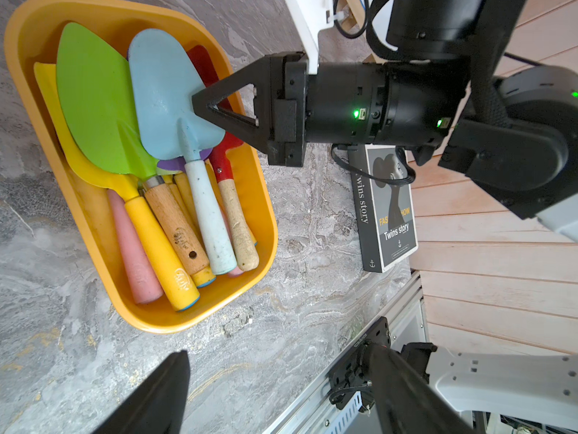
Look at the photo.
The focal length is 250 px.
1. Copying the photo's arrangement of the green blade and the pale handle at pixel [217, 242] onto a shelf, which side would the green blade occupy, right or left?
left
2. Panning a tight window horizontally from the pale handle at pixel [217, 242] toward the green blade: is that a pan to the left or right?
left
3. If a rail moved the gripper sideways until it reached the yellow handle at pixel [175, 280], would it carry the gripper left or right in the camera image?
left
